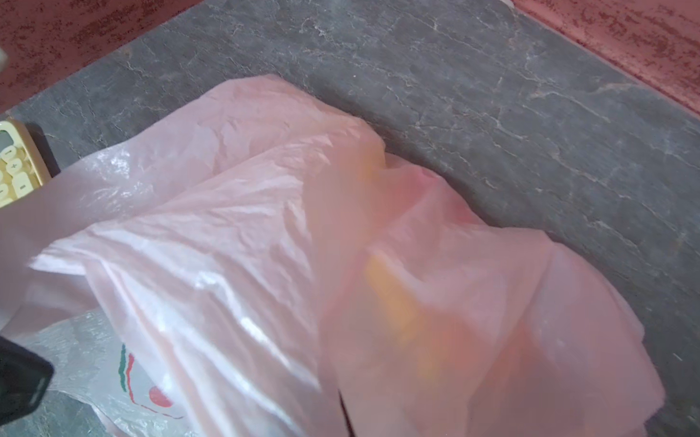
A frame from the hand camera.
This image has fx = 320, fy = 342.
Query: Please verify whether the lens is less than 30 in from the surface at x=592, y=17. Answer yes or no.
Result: Yes.
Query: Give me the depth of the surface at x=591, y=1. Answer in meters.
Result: About 0.388 m.
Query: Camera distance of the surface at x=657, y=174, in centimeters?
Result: About 34.0 cm.
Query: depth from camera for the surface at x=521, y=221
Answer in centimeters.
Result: About 31.4 cm.
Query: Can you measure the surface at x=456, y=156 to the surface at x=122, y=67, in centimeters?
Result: About 40.1 cm.
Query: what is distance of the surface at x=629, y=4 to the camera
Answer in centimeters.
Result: About 36.7 cm.
